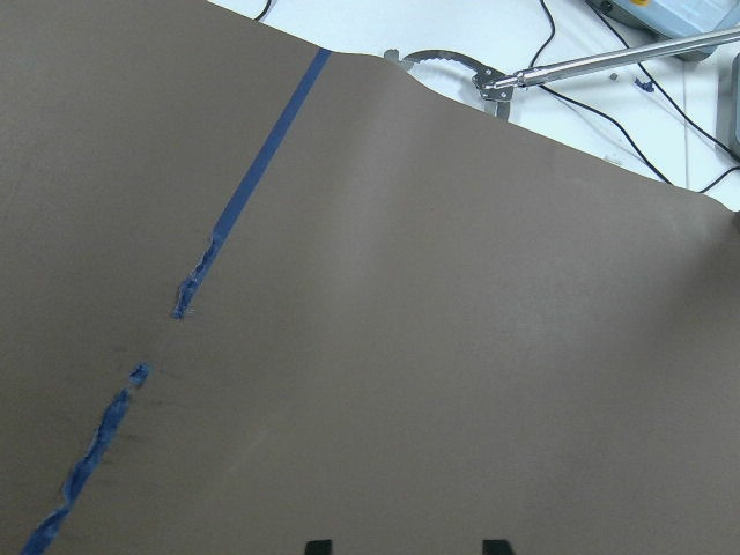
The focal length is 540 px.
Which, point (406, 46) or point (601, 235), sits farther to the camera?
point (406, 46)

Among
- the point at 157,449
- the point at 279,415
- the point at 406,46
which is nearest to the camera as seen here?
the point at 157,449

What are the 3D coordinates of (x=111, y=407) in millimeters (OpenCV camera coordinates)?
(-131, 64, 272)

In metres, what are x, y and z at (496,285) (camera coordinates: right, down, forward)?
(0.085, 0.003, 0.362)

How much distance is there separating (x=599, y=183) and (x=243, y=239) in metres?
0.28

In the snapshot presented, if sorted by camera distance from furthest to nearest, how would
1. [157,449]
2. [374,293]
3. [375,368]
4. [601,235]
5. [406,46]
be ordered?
[406,46], [601,235], [374,293], [375,368], [157,449]

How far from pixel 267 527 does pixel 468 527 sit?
0.10 metres

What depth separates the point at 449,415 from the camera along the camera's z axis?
310mm

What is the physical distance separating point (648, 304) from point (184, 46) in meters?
0.39

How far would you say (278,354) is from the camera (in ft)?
1.00

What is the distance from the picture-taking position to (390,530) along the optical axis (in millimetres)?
273

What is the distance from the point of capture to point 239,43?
0.42m

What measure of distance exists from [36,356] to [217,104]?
0.677 feet

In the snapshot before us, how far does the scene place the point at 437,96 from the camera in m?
0.44

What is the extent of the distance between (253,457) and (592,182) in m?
0.33

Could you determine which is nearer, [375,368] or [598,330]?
[375,368]

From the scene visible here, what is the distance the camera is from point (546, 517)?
0.29 meters

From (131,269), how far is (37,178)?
0.09 m

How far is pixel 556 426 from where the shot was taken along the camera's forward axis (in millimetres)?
321

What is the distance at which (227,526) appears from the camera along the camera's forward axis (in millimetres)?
258

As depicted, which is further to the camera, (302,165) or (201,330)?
(302,165)

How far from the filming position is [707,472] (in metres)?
0.33

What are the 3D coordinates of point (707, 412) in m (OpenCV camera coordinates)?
(0.220, 0.086, 0.350)
